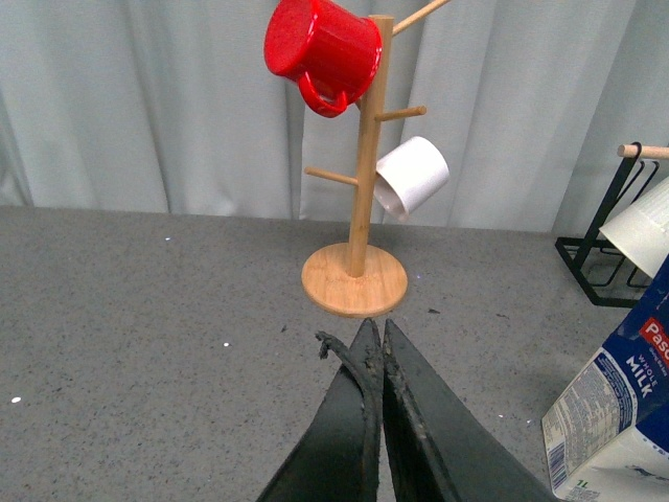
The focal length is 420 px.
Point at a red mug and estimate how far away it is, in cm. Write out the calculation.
Location: (319, 46)
Edges: (267, 30), (372, 79)
Size in pixels = sqrt((372 - 267)**2 + (79 - 30)**2) = 116 px
Actual size ~ 9.2 cm
Depth = focal length * actual size / size in pixels = 420 * 9.2 / 116 = 33.3 cm
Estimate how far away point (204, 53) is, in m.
0.495
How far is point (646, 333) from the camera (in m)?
0.273
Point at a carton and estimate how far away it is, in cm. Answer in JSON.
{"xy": [618, 418], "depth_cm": 28.0}
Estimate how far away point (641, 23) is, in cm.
49.3
